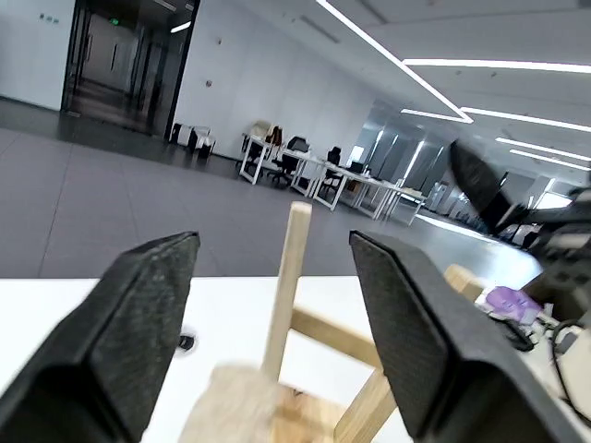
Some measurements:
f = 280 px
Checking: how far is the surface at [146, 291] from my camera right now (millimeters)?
66mm, roughly.
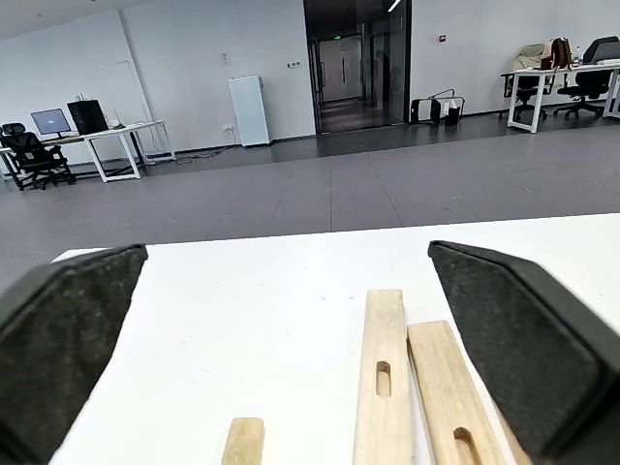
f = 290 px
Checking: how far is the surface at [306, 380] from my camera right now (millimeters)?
269mm, roughly.
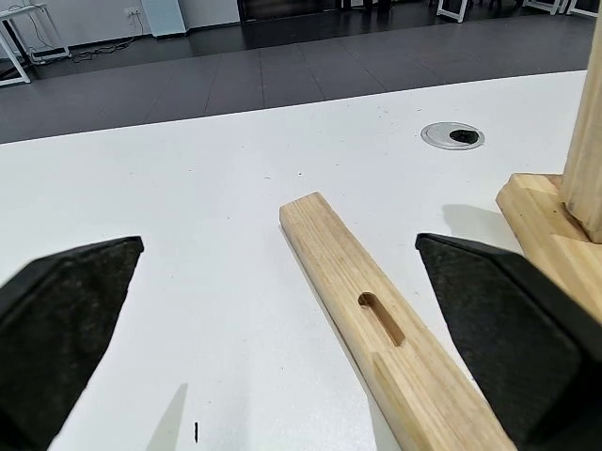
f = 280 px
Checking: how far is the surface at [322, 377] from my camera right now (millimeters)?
152mm, roughly.
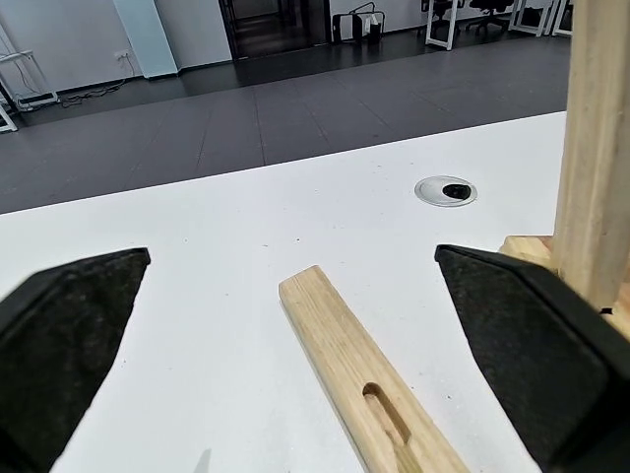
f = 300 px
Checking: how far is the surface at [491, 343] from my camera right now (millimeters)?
72mm, roughly.
